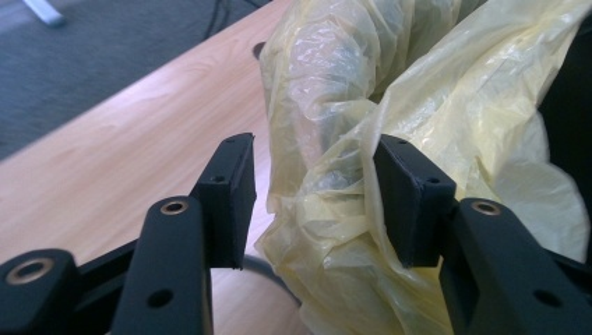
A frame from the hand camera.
Estimate the distance between the camera and the bag at (335, 203). Measure in inches.
4.4 in
Camera-to-spot at (104, 313) range in inches?
2.7 in
Need to know if the spot at (42, 110) is further from the camera than the spot at (204, 159).
yes
How distant is the spot at (175, 92) from the bag at (335, 203) in inches?
15.7 in
what is distance of the spot at (344, 130) to the camera
Measure in inches.
5.3 in
Estimate the distance between the camera and the spot at (312, 184). Measure in inches.
4.6 in
How much farther into the scene does the spot at (175, 92) lie than the spot at (327, 187) in inches?
12.8 in
